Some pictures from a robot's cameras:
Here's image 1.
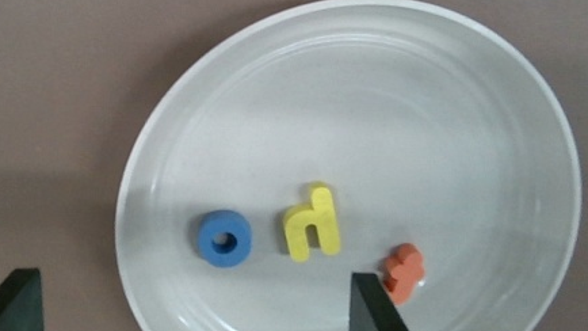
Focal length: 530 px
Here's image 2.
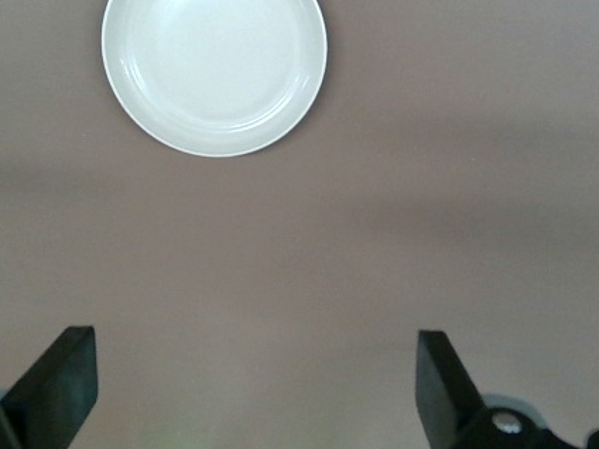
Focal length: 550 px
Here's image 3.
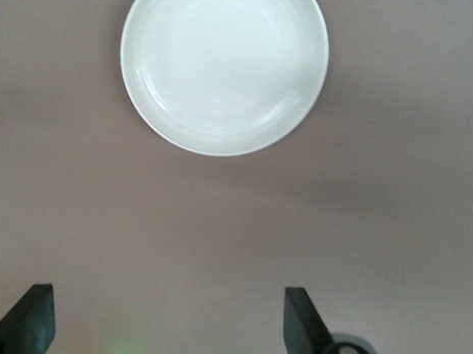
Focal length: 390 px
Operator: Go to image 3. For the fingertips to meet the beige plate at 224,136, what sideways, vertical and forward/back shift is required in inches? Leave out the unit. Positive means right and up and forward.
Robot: [+1.6, +1.8, +10.4]
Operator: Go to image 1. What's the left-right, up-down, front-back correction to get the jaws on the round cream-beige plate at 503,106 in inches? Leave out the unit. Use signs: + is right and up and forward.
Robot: [+5.0, +1.8, +2.5]
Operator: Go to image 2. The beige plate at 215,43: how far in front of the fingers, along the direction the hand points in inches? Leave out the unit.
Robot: 13.9
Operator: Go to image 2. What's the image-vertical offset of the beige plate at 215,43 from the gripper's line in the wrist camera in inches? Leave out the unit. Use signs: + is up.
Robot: +4.4
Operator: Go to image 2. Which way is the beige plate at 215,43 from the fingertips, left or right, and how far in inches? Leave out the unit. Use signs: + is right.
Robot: -2.4
